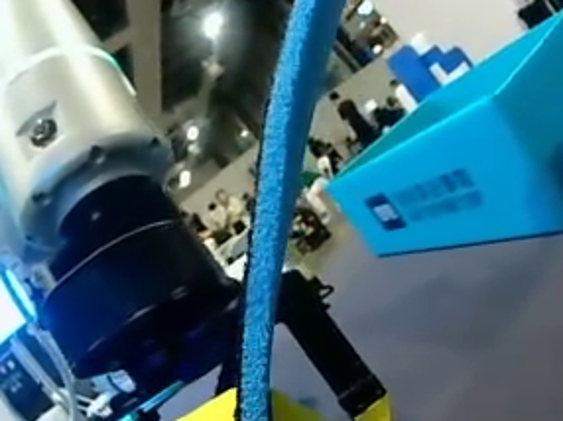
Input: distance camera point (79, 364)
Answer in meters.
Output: 0.149 meters
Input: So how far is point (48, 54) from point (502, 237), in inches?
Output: 16.8 inches
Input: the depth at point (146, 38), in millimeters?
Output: 6175 millimeters
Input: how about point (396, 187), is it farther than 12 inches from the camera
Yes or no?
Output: yes
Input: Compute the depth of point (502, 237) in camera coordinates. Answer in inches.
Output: 15.4 inches
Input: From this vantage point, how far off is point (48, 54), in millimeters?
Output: 194 millimeters
